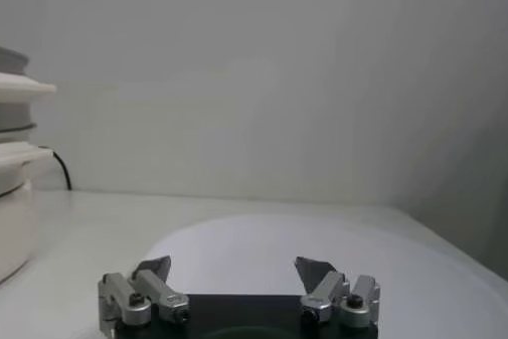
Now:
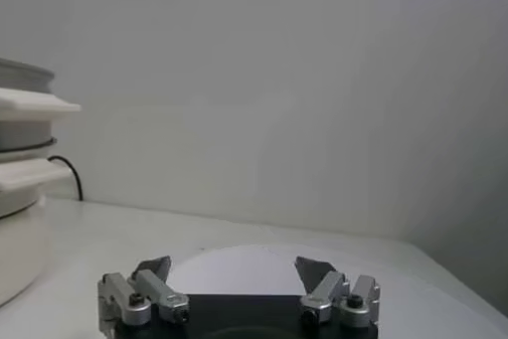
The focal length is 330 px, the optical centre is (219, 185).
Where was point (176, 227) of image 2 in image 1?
[165, 209]
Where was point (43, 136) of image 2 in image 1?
[22, 119]
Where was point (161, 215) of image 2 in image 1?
[150, 199]
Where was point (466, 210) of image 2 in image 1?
[447, 172]
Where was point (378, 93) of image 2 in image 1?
[355, 62]
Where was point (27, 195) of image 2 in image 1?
[11, 177]
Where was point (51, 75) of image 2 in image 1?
[25, 59]
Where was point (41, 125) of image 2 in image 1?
[19, 107]
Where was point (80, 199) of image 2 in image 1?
[69, 189]
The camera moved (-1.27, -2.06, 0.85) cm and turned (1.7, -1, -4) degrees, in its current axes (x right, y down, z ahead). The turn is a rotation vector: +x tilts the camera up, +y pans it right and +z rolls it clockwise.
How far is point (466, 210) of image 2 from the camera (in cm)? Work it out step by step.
In image 1: (447, 172)
Lens distortion: small
Corrected for the turn = (447, 172) rotated by (-1.7, 1, 4) degrees = (456, 198)
Shift in y = 198 - 210 = -12 px
Pixels from centre = 198 - 185 = 13 px
Depth = (focal length * move down - pixels from centre * move ahead) / shift = (330 * (-2.06) - 13 * 0.85) / (-12) = (-679.8 - 11.05) / (-12) = -690.85 / (-12) = 57.6 cm
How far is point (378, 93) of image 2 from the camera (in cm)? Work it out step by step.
In image 1: (355, 62)
Lens distortion: small
Corrected for the turn = (355, 62) rotated by (-1.7, 1, 4) degrees = (368, 82)
Shift in y = 82 - 93 = -11 px
Pixels from centre = 82 - 185 = -103 px
Depth = (focal length * move down - pixels from centre * move ahead) / shift = (330 * (-2.06) - (-103) * 0.85) / (-11) = (-679.8 - (-87.55)) / (-11) = -592.25 / (-11) = 53.8 cm
